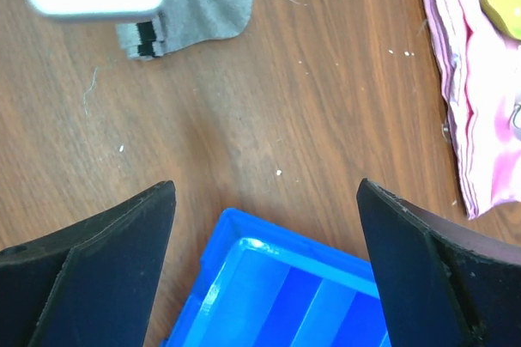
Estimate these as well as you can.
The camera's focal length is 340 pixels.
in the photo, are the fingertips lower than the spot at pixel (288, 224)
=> no
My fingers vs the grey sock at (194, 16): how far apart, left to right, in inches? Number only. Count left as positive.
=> 2.4
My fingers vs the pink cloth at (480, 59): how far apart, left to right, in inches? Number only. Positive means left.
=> -8.5
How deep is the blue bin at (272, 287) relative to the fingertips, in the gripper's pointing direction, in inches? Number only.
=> 0.8
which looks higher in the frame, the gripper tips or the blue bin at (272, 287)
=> the gripper tips
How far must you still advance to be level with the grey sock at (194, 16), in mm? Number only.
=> 182
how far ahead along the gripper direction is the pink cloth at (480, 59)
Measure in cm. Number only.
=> 20.2
